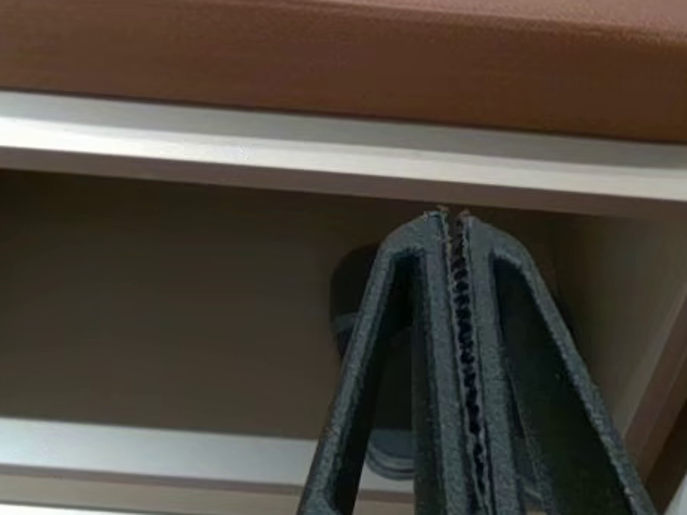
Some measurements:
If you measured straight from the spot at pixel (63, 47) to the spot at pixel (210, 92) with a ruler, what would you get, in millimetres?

95 mm

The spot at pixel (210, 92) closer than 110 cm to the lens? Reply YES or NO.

YES

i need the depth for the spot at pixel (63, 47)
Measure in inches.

24.2 in

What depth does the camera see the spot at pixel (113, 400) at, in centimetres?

89.8 cm

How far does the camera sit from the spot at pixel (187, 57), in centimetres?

61.6 cm

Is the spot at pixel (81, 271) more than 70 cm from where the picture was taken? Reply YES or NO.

YES

